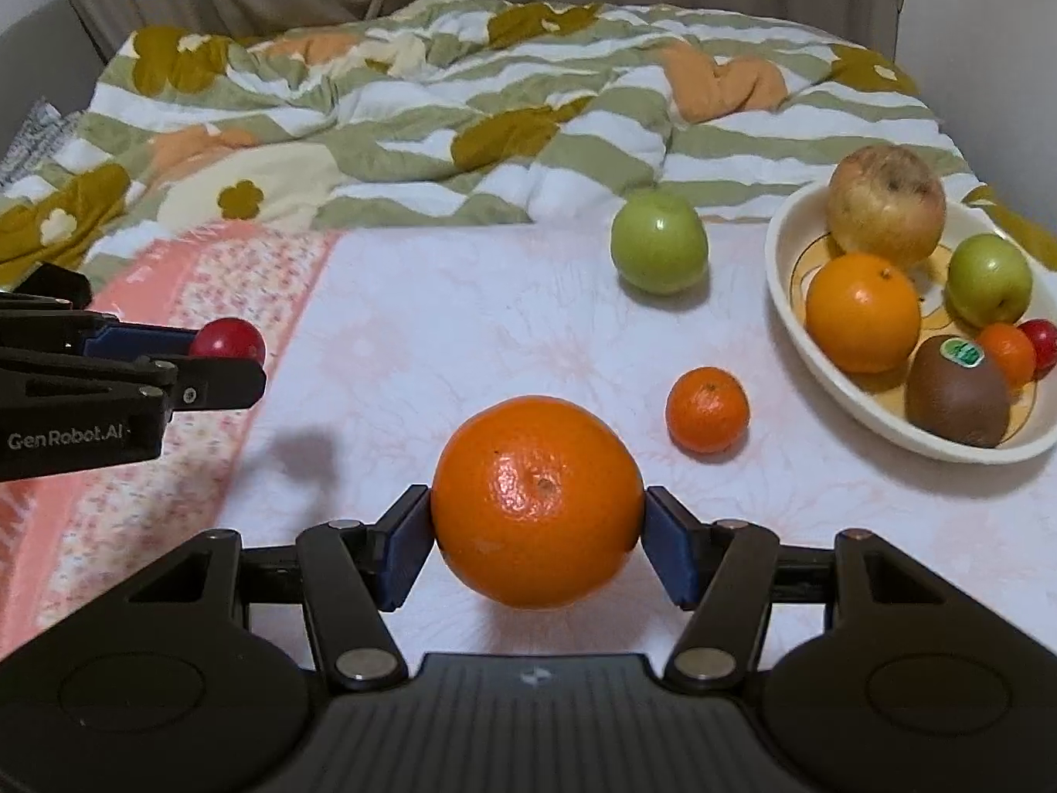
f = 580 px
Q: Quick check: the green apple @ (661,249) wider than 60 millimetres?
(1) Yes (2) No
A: 2
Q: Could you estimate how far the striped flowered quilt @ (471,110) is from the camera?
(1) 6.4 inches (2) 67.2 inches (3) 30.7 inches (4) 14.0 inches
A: 3
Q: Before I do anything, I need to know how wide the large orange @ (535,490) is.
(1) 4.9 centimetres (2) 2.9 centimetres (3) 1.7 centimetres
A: 1
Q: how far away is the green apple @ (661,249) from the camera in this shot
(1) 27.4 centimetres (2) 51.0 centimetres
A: 1
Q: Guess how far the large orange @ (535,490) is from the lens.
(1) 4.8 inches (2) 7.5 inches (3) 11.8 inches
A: 1
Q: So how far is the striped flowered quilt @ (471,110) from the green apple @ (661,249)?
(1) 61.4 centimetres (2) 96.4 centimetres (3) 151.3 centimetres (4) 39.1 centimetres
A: 1
